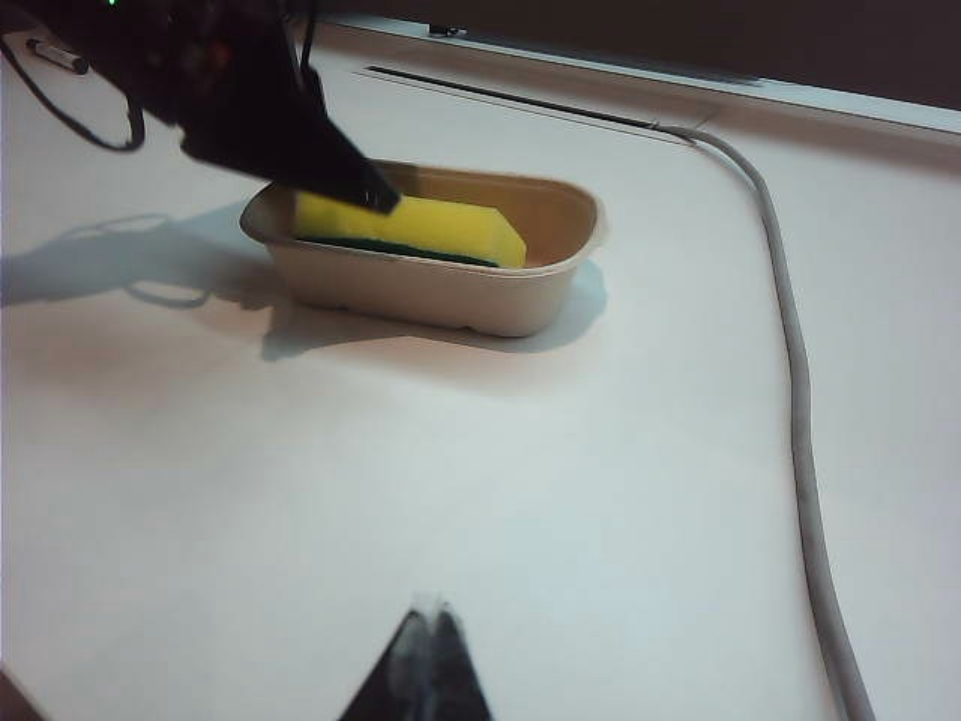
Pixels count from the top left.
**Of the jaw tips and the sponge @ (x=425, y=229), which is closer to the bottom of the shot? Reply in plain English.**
The jaw tips are closer to the bottom edge than the sponge @ (x=425, y=229).

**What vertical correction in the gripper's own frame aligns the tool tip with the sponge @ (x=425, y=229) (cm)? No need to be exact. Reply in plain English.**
The up/down offset of the sponge @ (x=425, y=229) from the tool axis, in the end effector's frame, is 4 centimetres down.

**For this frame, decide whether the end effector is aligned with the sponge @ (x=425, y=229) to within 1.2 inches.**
No

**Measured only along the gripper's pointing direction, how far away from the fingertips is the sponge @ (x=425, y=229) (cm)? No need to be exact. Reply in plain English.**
The forward distance from the fingertips along the tool axis to the sponge @ (x=425, y=229) is 26 centimetres.

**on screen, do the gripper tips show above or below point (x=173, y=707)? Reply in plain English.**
The gripper tips appear above point (x=173, y=707) in the image.

